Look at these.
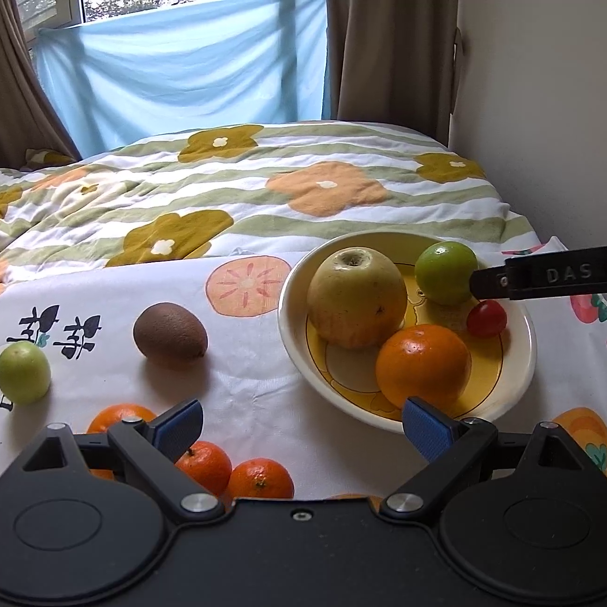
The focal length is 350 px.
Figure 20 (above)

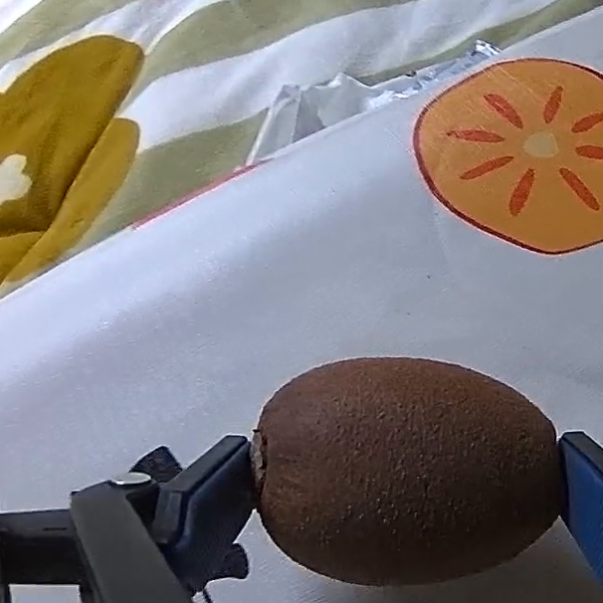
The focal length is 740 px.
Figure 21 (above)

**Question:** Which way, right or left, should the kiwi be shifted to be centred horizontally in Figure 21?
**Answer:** left

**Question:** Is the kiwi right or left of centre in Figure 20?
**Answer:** left

